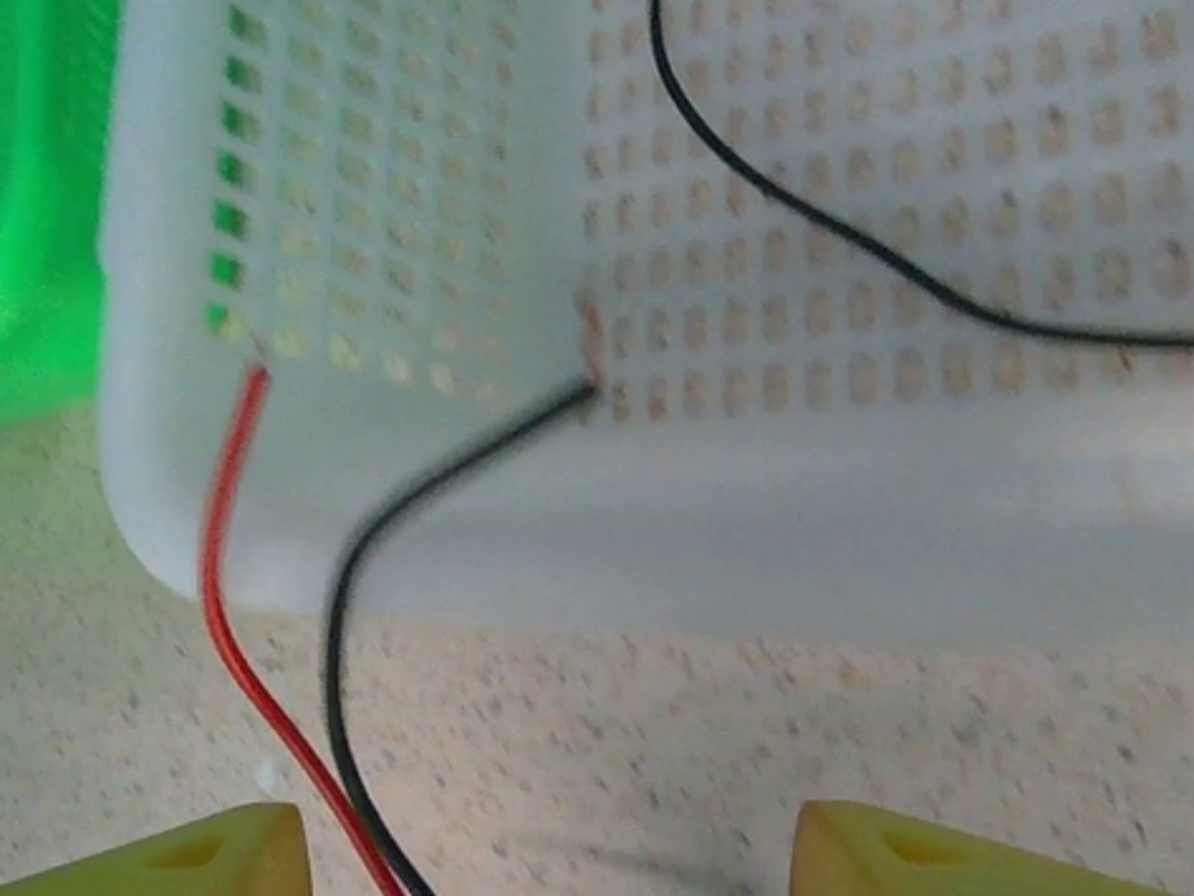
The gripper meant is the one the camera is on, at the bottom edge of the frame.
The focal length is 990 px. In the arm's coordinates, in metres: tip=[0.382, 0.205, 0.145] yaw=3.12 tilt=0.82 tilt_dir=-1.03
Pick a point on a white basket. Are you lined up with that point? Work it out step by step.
White basket: at (397, 122)
Going straight down, the gripper lands at: (862, 762)
Error right in the picture ≈ -0.080 m
Error up in the picture ≈ 0.143 m
Picture right, in the arm's axes = (cos(yaw), sin(yaw)) = (cos(3.12), sin(3.12)) = (-1.000, 0.022)
Picture up, in the arm's axes = (-sin(yaw), cos(yaw)) = (-0.022, -1.000)
Move = error right × picture right + error up × picture up = -0.080 × (-1.000, 0.022) + 0.143 × (-0.022, -1.000) = (0.077, -0.145) m
Target = tip + move = (0.382, 0.205) + (0.077, -0.145) = (0.459, 0.060) m
Distance to move = √(0.077² + (-0.145)²) = 0.164 m
Lined up (within 0.02 m)? 0.164 ≥ 0.02, so no
